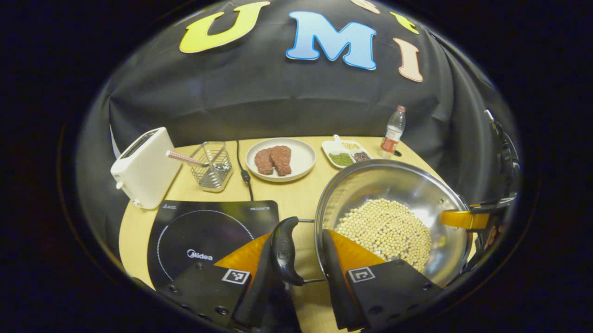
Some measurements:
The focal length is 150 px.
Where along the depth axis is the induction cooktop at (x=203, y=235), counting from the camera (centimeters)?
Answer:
21.5 centimeters.
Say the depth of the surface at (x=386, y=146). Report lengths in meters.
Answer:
0.491 meters.
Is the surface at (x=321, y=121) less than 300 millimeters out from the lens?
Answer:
Nope.
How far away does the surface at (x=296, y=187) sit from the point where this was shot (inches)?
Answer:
15.9 inches.
